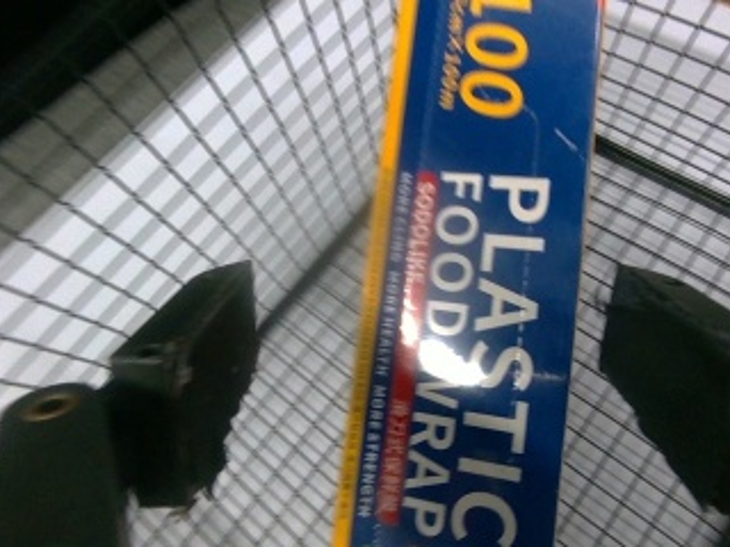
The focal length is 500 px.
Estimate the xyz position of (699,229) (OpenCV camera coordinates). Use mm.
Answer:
(155, -21, 224)

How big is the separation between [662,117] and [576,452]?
172mm

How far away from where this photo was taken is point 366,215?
10.16 inches

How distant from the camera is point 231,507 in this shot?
217 mm

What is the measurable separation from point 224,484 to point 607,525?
0.160 meters

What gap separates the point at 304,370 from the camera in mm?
234

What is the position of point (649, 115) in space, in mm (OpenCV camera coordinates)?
(145, -81, 247)

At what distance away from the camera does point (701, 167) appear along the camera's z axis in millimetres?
235

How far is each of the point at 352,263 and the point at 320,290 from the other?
2.1 centimetres

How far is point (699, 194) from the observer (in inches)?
9.07

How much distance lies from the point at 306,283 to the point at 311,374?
4.6 centimetres

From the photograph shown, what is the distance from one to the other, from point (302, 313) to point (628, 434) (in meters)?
0.153

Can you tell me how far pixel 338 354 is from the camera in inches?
9.23

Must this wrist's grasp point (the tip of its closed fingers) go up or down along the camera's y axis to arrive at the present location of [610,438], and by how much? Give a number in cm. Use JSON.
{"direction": "down", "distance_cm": 6.1}

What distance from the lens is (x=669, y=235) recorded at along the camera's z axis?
0.226 metres

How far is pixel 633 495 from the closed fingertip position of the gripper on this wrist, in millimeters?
146

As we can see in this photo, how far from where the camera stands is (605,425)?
201 millimetres

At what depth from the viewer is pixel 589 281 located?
0.226 meters

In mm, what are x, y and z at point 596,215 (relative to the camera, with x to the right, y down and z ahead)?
(112, -28, 237)

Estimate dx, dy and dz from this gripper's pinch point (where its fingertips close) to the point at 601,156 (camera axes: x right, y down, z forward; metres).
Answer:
(0.108, -0.066, 0.135)

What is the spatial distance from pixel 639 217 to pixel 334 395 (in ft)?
0.548
